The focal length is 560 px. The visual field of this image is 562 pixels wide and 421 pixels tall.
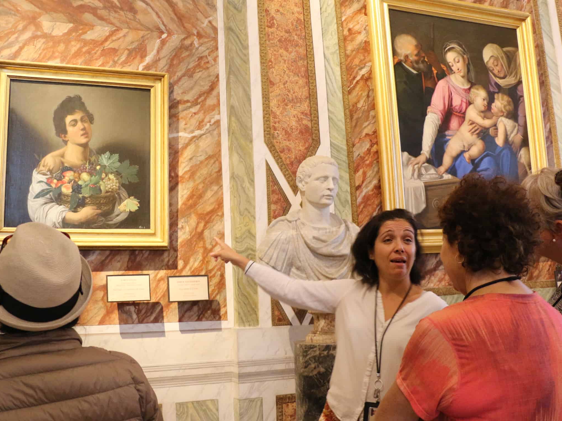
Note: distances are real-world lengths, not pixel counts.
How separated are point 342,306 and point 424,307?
45 cm

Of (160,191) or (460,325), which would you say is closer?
(460,325)

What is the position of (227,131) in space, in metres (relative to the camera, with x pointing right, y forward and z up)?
(-0.49, 5.14, 0.72)

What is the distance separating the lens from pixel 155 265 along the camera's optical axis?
15.5 ft

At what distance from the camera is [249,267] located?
3928mm

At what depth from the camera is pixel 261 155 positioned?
5079 mm

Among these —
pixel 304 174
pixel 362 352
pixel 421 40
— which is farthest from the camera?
pixel 421 40

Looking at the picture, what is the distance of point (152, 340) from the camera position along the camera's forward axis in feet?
15.0

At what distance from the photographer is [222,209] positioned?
16.4 feet

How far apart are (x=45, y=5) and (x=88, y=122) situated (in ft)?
3.59

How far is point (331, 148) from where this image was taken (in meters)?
5.40

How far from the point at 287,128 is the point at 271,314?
1714mm

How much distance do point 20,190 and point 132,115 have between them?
1.12 metres

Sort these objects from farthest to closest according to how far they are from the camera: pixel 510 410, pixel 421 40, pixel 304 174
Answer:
pixel 421 40
pixel 304 174
pixel 510 410

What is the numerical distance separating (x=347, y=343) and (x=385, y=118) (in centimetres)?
317

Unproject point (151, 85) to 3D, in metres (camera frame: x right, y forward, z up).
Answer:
(-1.15, 4.95, 1.11)

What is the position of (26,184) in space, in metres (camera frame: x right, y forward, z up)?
(-2.05, 4.45, 0.21)

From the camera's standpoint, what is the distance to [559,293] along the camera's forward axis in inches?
90.2

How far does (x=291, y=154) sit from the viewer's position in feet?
17.1

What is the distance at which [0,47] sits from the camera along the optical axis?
4577mm

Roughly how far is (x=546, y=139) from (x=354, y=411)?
4.86m
